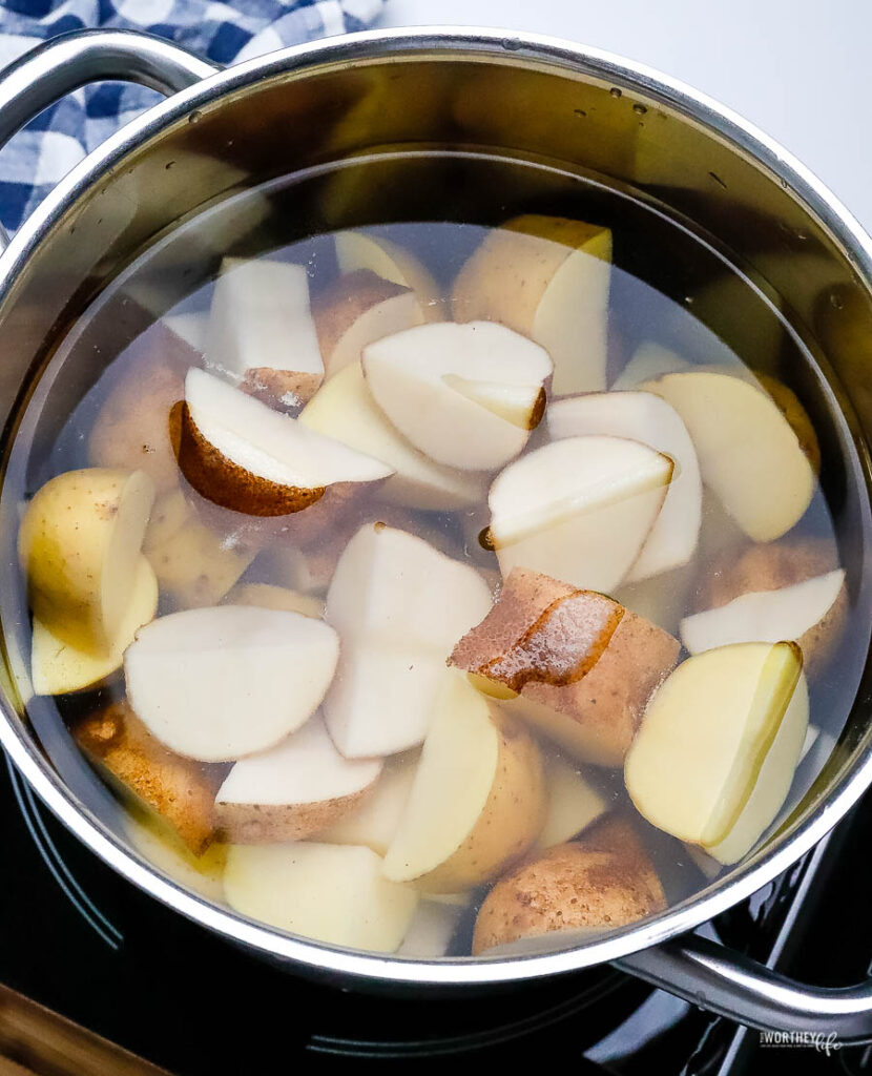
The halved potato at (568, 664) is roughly 5 centimetres across.
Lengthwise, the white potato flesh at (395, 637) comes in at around 6 centimetres.
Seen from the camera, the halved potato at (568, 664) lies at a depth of 40 centimetres.
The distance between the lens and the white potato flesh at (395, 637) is 40 centimetres.
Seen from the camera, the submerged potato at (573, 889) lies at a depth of 38 centimetres.
